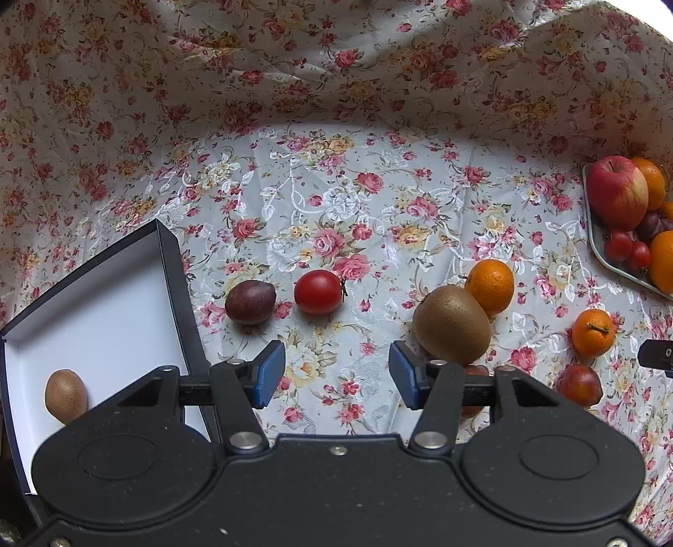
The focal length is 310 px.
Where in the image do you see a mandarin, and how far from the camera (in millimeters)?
[490,286], 204 millimeters

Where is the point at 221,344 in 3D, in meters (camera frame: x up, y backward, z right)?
(-0.057, -0.238, -0.096)

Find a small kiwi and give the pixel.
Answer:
(65, 396)

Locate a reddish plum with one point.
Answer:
(581,384)

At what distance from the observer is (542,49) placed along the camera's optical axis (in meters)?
0.20

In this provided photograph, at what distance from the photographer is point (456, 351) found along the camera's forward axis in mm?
192

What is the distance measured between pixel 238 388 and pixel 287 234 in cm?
20.3

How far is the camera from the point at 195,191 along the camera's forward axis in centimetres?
30.8

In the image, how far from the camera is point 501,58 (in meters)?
0.22

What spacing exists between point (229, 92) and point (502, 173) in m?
0.32

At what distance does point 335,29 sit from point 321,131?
0.394 ft

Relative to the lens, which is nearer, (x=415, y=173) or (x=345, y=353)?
(x=345, y=353)

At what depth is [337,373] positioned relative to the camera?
0.22 metres

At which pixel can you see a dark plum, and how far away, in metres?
(250,302), 0.223 metres

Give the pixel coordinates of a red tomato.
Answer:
[319, 291]

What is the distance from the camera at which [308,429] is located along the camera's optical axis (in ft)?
0.68

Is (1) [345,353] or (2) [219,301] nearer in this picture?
(1) [345,353]

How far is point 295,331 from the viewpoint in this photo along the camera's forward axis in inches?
9.40

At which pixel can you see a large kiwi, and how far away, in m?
[452, 325], 0.188 m

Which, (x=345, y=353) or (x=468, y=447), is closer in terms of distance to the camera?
(x=468, y=447)

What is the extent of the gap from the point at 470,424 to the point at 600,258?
0.20 metres

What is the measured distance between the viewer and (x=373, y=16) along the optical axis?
0.24 m

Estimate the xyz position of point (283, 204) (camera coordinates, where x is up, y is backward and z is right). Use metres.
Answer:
(0.065, -0.287, -0.053)
